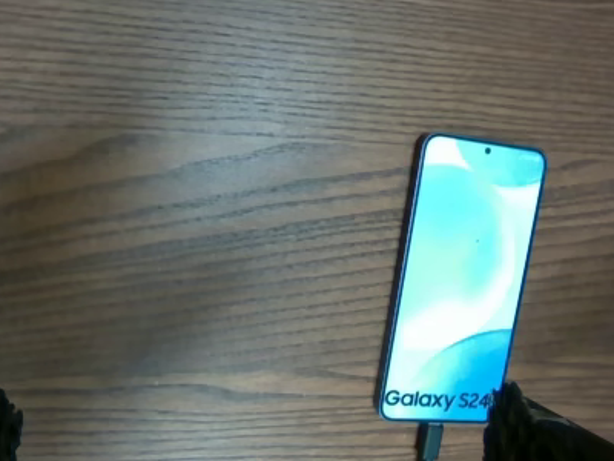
Which is farther out, the spot at <516, 409> or the spot at <442, 254>?
The spot at <442, 254>
I want to know how far the spot at <513, 146> is from the camera.
Around 280 mm
Distance of the spot at <289, 248> from the lens?
Around 258 mm
what depth is the spot at <435, 69> at
Around 270 mm
Guess how far the spot at <378, 306> is from the lens.
Around 277 mm
How far back from the lens is the spot at <241, 294>?
Around 254 mm
